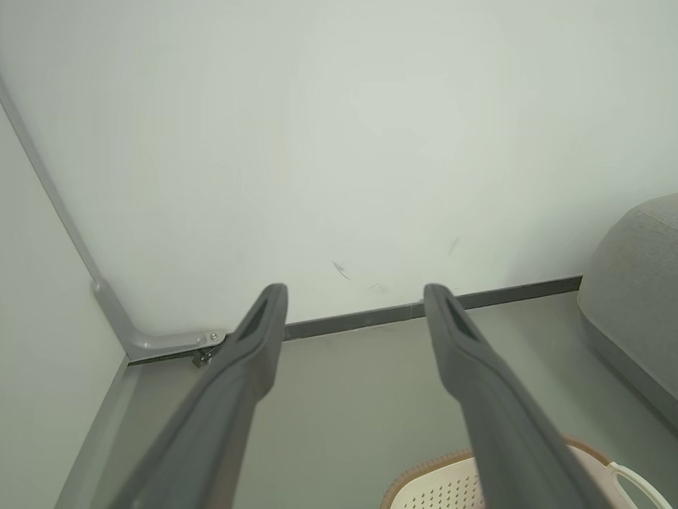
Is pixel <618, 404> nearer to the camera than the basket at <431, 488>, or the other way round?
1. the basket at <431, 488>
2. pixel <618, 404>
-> 1. the basket at <431, 488>
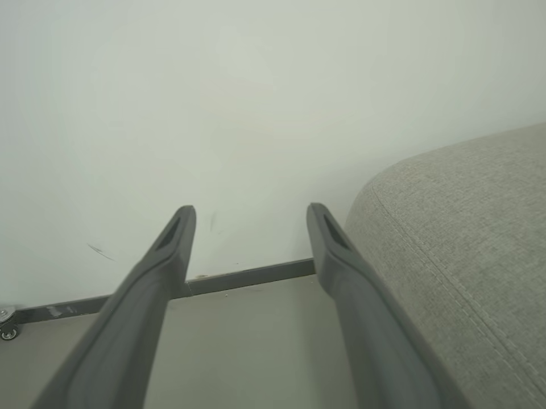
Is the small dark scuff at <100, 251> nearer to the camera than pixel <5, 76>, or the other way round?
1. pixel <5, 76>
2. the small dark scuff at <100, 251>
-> 1. pixel <5, 76>
